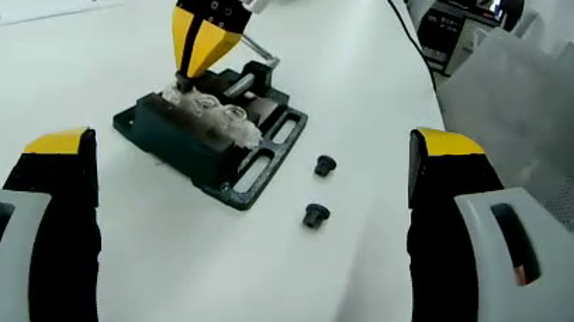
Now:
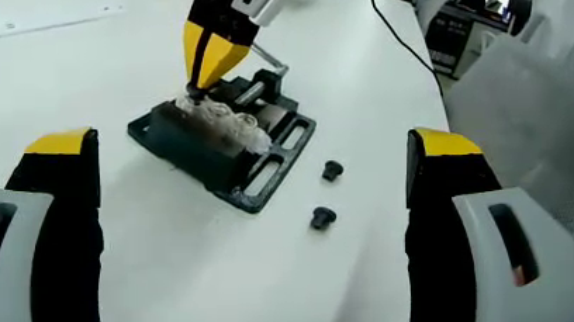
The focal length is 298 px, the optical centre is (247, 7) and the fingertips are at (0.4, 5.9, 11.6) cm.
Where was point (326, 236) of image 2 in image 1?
[319, 234]
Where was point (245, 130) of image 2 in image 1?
[234, 122]
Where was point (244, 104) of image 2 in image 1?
[232, 97]
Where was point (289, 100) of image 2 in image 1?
[280, 93]
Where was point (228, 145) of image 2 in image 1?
[216, 138]
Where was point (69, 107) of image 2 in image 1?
[56, 100]
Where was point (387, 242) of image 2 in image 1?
[383, 240]
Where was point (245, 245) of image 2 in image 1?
[237, 242]
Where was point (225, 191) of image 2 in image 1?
[214, 187]
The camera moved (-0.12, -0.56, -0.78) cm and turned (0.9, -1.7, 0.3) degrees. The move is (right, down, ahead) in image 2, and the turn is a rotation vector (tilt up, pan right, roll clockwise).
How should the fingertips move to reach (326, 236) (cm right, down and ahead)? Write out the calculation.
In image 1: (319, 234)
Lens distortion: too large to triangulate
Depth by eye ~ 17.5 cm
Right of the camera ~ 6.2 cm
Down from the camera ~ 17.9 cm
From the fingertips = (right, down, depth) - fingertips = (6.2, 17.9, 17.5) - (0.4, 5.9, 11.6) = (5.8, 12.0, 5.9) cm
Would closing now pinch that exact spot? no
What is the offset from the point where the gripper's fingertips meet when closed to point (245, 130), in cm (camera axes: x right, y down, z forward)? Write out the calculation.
In image 1: (234, 122)
Lens distortion: small
Corrected for the turn = (234, 122) rotated by (-0.9, 1.7, -0.3) degrees = (243, 127)
Shift in y = 127 - 130 = -3 px, too small to triangulate
Depth by eye ~ 21.7 cm
Right of the camera ~ -0.1 cm
Down from the camera ~ 9.6 cm
From the fingertips = (right, down, depth) - fingertips = (-0.1, 9.6, 21.7) - (0.4, 5.9, 11.6) = (-0.5, 3.7, 10.1) cm
Would closing now pinch that exact spot? no
